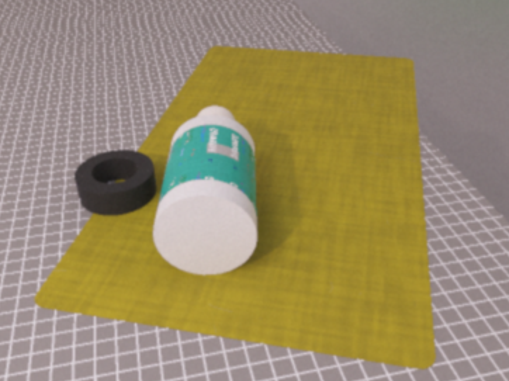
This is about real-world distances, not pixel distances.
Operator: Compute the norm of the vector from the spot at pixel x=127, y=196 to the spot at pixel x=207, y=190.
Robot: about 92 millimeters
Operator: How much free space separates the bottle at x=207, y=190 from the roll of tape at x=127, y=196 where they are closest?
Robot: about 14 millimeters
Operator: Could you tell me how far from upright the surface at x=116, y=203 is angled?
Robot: about 0°
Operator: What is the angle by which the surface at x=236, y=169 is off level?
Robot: about 39°
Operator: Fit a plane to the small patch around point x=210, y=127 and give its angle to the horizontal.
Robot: about 1°
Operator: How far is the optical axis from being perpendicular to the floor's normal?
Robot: about 36°
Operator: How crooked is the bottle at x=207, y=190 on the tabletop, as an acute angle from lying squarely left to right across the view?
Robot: about 89°
